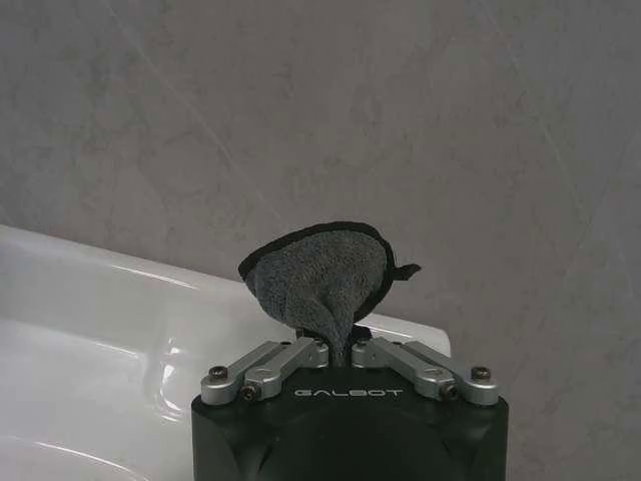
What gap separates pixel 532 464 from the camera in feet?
1.22

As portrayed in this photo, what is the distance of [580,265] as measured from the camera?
299mm

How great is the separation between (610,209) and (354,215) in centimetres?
18.7

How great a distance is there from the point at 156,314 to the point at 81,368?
6.2cm

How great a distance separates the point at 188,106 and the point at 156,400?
0.664 feet

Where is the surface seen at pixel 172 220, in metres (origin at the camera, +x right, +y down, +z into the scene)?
(-0.107, -0.015, 0.295)

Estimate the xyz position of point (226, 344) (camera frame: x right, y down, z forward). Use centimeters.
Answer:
(-6.4, 7.4, 28.3)

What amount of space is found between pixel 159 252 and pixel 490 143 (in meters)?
0.26

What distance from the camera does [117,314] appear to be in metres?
0.29

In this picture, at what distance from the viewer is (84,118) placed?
0.27m

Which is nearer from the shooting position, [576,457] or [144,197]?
[144,197]

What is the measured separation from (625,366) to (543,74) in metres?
0.26

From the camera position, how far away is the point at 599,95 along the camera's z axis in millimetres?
256

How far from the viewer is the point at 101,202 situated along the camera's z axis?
0.29 metres

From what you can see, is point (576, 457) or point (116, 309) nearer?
point (116, 309)

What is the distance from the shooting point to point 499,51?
249mm

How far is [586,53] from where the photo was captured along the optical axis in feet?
0.81

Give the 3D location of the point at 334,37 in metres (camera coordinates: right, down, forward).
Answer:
(0.012, -0.130, 0.249)

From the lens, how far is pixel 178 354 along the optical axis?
284 millimetres

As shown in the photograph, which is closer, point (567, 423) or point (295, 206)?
point (295, 206)

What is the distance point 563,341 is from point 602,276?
6.3 centimetres
